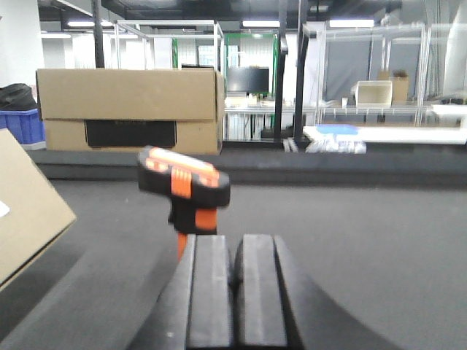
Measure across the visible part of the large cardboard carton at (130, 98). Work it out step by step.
True span: about 21.6 cm
Edges: (130, 70), (130, 150)
Span in the image = 150 - 70 = 80 px
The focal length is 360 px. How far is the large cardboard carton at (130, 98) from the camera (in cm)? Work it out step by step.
Depth = focal length * true span / span in the image = 360 * 21.6 / 80 = 97.2 cm
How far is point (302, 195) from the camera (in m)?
0.862
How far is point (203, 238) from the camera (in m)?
0.112
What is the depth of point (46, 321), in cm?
40.0
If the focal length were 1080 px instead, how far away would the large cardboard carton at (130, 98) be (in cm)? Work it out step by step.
Depth = focal length * true span / span in the image = 1080 * 21.6 / 80 = 291.6 cm
